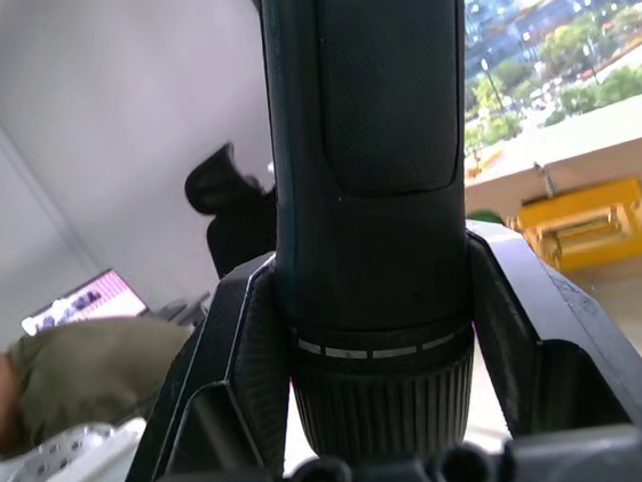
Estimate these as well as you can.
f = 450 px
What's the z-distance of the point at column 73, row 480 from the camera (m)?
0.237 m
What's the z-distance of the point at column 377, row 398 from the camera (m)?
0.078 m
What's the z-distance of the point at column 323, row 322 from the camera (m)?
0.079 m
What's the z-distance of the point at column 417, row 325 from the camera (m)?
0.077 m
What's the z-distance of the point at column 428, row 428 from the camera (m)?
0.081 m
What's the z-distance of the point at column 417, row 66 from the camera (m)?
0.067 m
